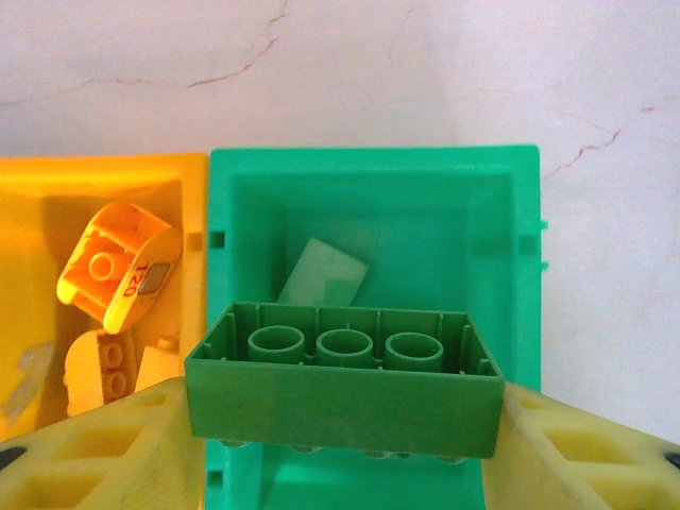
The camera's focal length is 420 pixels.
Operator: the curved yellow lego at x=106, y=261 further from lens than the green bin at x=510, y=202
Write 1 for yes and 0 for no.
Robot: 1
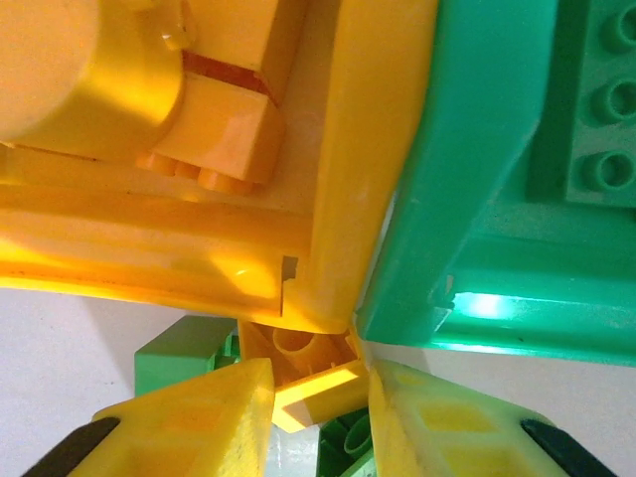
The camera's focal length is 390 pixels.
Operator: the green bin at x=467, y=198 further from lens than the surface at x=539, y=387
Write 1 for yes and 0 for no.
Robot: 0
